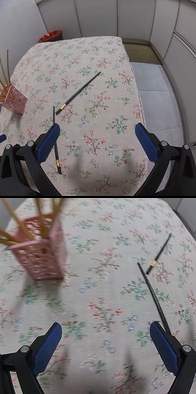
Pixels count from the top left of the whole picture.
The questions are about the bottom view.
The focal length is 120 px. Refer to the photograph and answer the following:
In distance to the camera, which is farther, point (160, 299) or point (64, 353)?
point (160, 299)

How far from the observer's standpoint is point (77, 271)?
0.746ft

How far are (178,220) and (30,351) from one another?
543 millimetres

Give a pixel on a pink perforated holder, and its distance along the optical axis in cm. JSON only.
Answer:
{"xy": [42, 253], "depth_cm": 14.9}

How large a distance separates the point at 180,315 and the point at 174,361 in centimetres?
17.1

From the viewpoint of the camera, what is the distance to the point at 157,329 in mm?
97

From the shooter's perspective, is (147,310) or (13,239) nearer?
(13,239)

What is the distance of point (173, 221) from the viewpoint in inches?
12.39

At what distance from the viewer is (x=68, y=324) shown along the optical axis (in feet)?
0.62

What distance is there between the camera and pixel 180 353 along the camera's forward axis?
2.50 inches

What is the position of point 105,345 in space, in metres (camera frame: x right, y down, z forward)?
(0.011, 0.077, 0.177)

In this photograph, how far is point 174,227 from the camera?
29.8 cm

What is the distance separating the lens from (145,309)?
0.20m

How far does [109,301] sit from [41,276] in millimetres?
131

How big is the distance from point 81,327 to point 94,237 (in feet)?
0.65

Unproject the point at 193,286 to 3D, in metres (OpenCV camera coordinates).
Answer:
(0.221, -0.021, 0.218)

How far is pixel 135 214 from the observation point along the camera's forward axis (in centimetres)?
30.9
